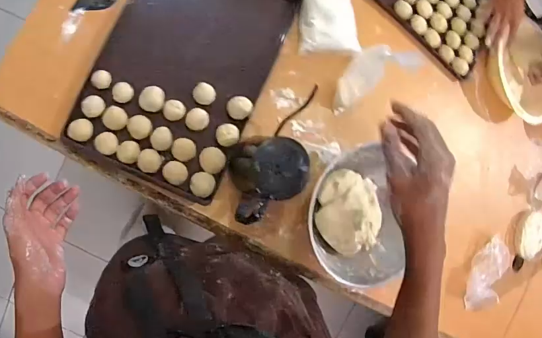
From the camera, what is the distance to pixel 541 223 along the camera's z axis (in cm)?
82.0

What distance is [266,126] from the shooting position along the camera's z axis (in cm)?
62.1

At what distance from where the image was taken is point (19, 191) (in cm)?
38.0

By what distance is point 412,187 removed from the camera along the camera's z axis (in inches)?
15.99

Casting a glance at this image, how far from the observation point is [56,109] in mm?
521

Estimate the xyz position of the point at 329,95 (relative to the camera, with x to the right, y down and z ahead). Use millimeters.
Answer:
(98, -121, 664)

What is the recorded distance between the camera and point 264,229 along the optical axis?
2.066 feet

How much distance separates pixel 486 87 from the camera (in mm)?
776

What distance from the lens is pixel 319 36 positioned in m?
0.628

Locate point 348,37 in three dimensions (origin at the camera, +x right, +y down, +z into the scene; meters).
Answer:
(0.130, -0.216, 0.636)

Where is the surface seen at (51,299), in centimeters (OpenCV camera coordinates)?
(-22.6, 13.5, 36.2)

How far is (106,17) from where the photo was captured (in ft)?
1.753
